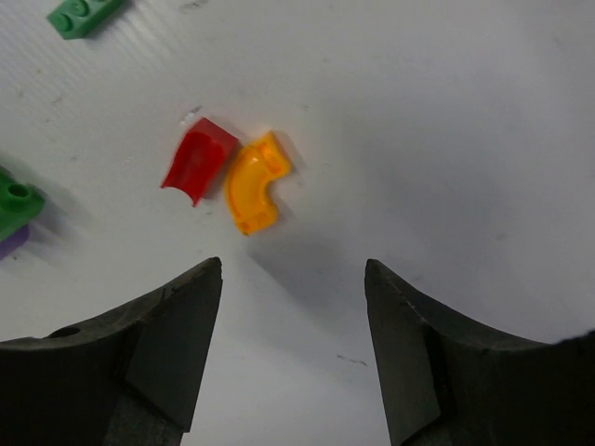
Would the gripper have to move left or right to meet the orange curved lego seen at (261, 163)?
left
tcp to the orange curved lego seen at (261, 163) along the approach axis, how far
approximately 0.9 in
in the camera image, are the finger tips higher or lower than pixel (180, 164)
lower
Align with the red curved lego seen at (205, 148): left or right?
left
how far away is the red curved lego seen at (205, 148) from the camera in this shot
approximately 5.2 in
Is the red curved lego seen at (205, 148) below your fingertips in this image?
no
